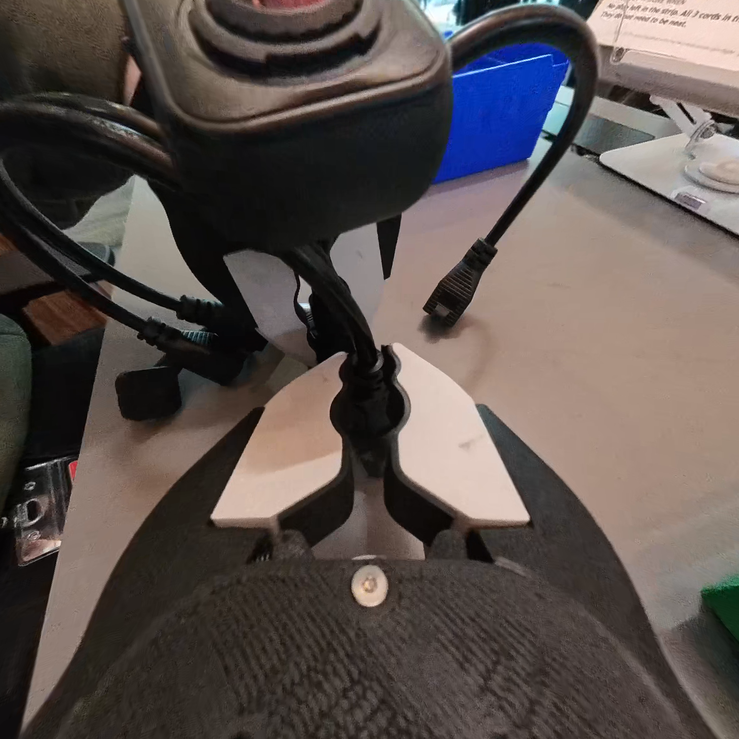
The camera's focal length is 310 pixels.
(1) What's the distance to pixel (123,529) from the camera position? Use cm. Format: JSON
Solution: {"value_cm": 18.1}
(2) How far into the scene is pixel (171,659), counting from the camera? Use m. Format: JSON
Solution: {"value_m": 0.042}
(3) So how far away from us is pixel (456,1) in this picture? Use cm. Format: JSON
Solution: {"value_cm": 282.0}
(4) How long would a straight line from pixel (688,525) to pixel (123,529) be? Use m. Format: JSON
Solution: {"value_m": 0.307}
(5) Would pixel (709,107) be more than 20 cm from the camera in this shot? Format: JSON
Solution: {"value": true}
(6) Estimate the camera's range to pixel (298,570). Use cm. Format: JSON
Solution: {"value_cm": 5.2}
